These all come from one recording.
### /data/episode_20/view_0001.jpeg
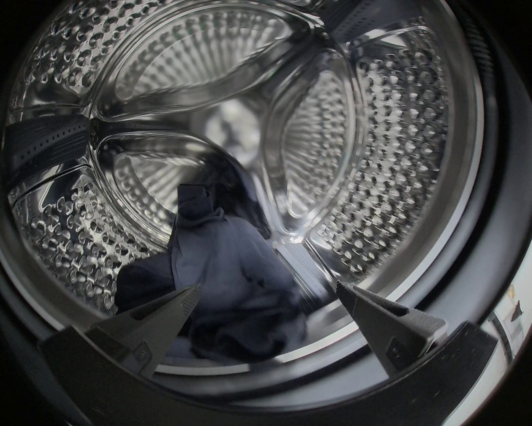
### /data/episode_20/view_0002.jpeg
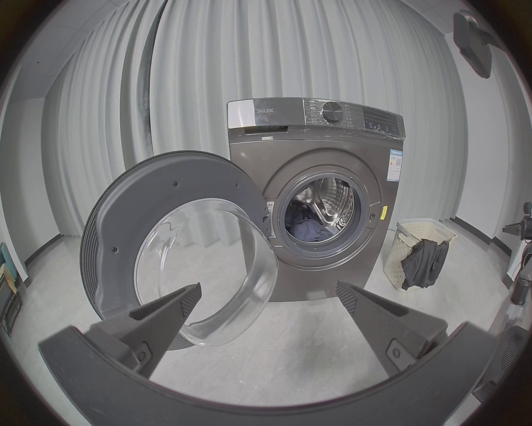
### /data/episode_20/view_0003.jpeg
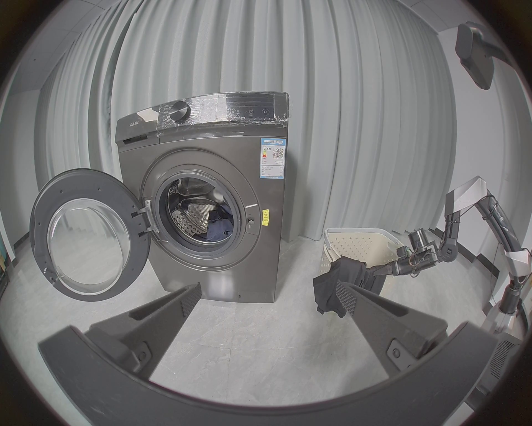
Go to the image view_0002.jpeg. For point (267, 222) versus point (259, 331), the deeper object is point (259, 331).
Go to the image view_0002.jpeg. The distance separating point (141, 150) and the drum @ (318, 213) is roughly 49.3 inches.
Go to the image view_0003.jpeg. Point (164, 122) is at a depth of 12.5 inches.
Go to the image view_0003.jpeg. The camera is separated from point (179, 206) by 29.4 inches.
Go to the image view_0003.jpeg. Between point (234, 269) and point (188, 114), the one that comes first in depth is point (188, 114).
